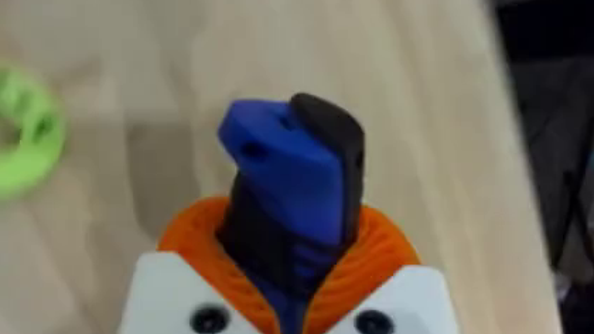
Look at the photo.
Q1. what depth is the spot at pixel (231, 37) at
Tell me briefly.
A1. Approximately 0.412 m.

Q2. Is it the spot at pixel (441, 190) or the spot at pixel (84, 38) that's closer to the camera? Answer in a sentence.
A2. The closer one is the spot at pixel (84, 38).

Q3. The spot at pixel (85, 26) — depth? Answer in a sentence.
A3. The spot at pixel (85, 26) sits about 0.364 m away.

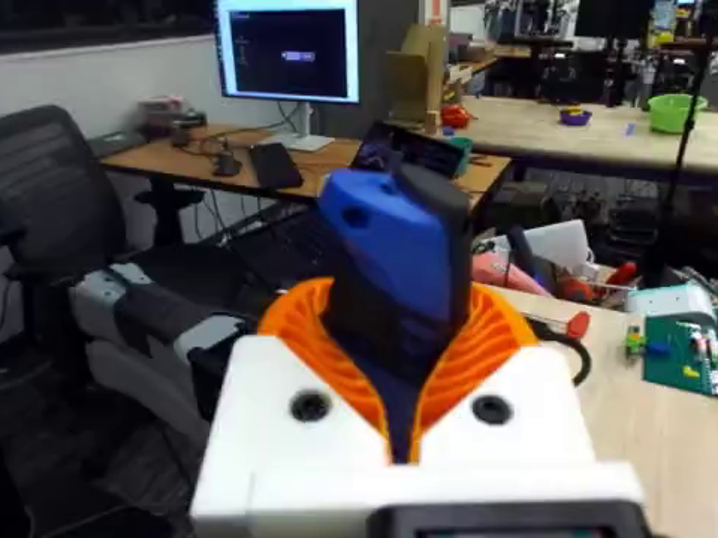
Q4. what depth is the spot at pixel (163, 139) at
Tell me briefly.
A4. Approximately 2.197 m.

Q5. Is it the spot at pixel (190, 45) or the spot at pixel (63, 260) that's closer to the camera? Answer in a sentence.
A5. The closer one is the spot at pixel (63, 260).

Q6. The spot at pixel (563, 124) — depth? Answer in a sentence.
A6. The spot at pixel (563, 124) sits about 2.327 m away.

